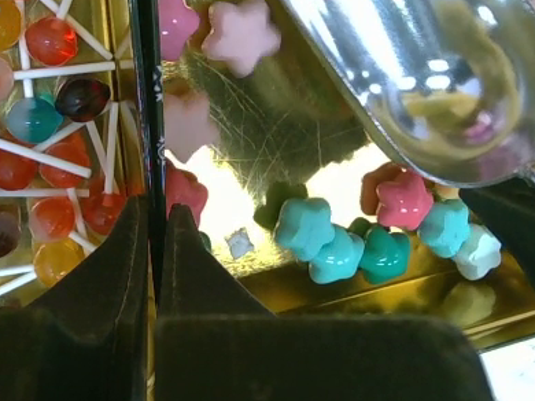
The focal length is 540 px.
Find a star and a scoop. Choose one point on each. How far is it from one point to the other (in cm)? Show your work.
Star: pixel (244, 37), depth ≈ 17.8 cm
Scoop: pixel (449, 67), depth ≈ 16.5 cm
Offset across the image ≈ 6.3 cm
Depth offset = 17.8 - 16.5 = 1.3 cm
Total distance = √(offset across the image² + depth offset²) = √(6.3² + 1.3²) = 6.4 cm
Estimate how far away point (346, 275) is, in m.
0.213
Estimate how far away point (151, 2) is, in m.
0.109
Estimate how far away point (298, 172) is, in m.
0.206
